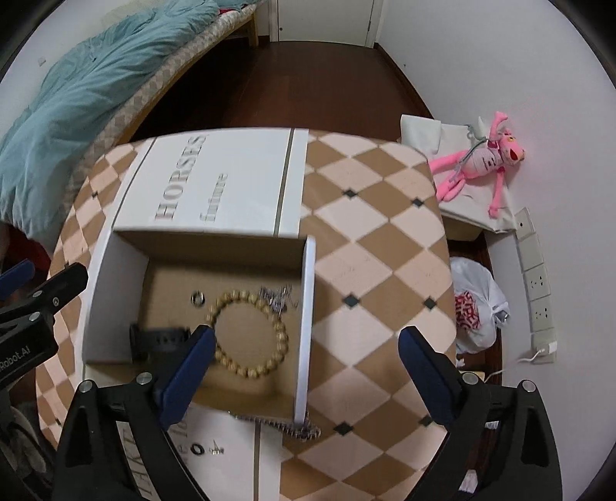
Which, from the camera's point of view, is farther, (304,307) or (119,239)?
(119,239)

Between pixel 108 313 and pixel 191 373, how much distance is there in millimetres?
148

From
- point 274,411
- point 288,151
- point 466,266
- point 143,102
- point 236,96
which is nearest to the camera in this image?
point 274,411

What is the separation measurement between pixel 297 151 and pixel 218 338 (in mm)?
233

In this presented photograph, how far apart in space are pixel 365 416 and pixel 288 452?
7.7cm

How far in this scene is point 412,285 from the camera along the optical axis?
0.22m

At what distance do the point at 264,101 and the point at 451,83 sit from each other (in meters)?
0.92

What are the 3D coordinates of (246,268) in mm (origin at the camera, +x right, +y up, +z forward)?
(-55, -6, 216)

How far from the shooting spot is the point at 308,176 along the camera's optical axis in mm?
264

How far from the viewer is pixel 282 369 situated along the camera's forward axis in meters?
0.19

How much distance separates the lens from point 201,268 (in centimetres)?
21.7

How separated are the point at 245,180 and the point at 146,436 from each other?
263 millimetres

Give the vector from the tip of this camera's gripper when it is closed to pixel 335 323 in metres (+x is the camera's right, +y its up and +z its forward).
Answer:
(0.026, -0.018, 0.078)

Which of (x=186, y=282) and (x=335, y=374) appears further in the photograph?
(x=186, y=282)

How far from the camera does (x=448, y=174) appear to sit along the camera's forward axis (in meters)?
0.60

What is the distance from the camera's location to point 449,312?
0.21 meters

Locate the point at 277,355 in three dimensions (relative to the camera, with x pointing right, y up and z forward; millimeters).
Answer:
(-24, -79, 191)

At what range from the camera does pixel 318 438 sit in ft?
0.55

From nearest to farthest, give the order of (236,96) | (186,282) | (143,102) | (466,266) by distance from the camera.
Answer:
(186,282) < (143,102) < (466,266) < (236,96)

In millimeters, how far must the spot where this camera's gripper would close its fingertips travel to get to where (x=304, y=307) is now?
15

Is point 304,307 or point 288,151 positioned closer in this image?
point 304,307

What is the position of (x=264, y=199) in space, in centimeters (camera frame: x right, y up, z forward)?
(-4.5, 6.8, 25.0)

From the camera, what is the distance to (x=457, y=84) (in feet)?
2.09

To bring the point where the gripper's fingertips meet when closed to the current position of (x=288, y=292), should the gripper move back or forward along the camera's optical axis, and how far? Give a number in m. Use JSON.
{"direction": "forward", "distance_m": 0.084}

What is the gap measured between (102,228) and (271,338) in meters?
0.27

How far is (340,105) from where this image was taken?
40.04 inches

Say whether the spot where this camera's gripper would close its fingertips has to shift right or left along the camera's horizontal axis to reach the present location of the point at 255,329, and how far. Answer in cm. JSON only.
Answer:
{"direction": "left", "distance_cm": 4.5}
